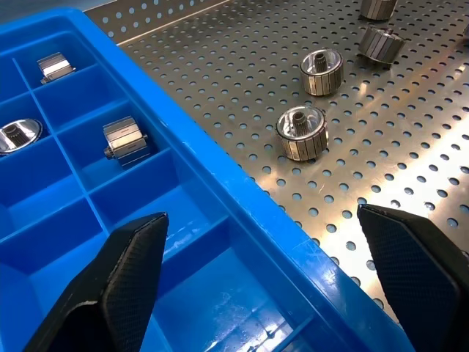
Is the metal roller too wide for the fingers, given they open to 0.02 meters? Yes.
State whether the metal roller lies to the right or left of the blue tray near (248,285) as seen in the image. Right.
Depth from the camera, the blue tray near (248,285) as reference: is the metal roller farther or closer? Farther.
